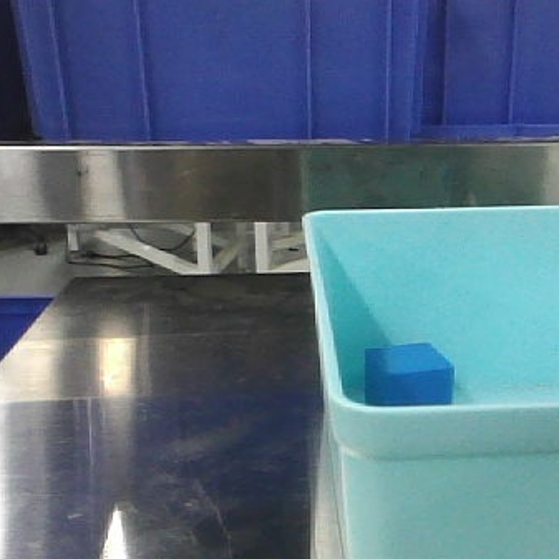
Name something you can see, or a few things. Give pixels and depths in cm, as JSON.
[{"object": "blue crate", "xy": [90, 70], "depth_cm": 68.0}]
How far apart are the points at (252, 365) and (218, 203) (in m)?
0.139
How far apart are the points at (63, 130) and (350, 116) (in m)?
0.245
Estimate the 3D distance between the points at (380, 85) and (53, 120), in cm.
27.9
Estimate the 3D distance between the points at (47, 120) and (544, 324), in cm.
48.3
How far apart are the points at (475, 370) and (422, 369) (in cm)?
7.0
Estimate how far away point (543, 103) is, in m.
0.817
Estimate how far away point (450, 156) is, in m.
0.641
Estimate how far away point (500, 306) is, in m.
0.440
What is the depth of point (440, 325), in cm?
44.2
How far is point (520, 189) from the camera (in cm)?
65.2
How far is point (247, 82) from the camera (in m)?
0.692
